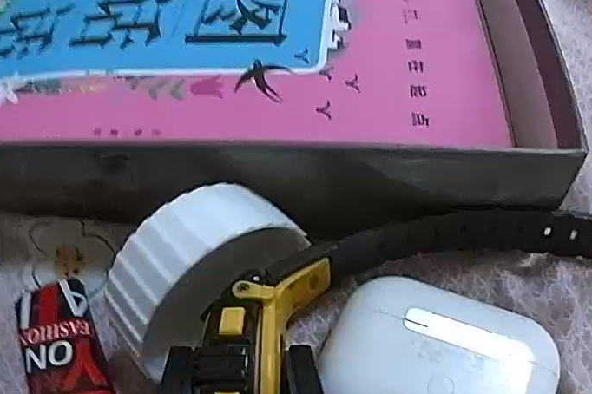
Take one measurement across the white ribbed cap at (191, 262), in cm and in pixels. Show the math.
Real size ≈ 4.4 cm
Edge pixels: (117, 332), (262, 198)
Size in pixels = sqrt((262 - 117)^2 + (332 - 198)^2) = 197 px
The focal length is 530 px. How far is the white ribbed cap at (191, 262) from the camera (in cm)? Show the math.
Depth = focal length * real size / size in pixels = 530 * 4.4 / 197 = 11.8 cm
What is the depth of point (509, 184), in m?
0.11
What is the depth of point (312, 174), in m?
0.12
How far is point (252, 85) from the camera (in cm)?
17.2
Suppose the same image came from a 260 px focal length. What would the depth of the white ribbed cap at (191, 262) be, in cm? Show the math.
Depth = focal length * real size / size in pixels = 260 * 4.4 / 197 = 5.8 cm
